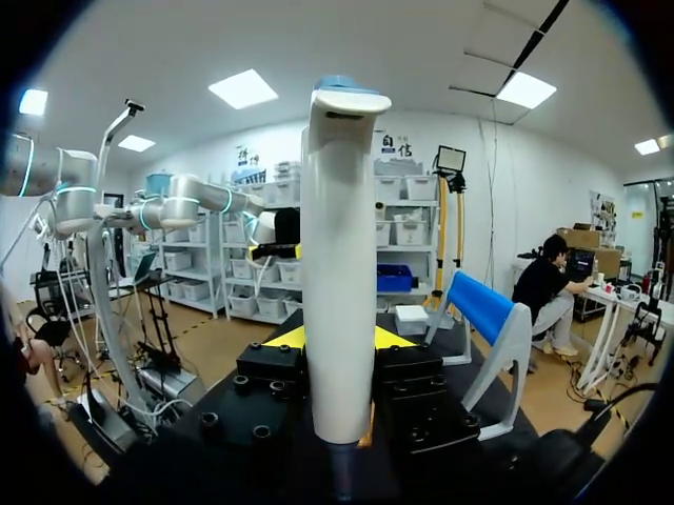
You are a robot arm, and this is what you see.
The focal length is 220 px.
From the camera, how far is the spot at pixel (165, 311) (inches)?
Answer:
91.6 inches.
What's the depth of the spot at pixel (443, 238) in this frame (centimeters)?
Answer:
180.8 centimeters.
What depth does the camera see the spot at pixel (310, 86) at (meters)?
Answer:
1.921 meters.
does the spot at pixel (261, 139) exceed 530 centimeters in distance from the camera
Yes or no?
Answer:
No.
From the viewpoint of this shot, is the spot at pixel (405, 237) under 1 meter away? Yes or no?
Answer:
No.
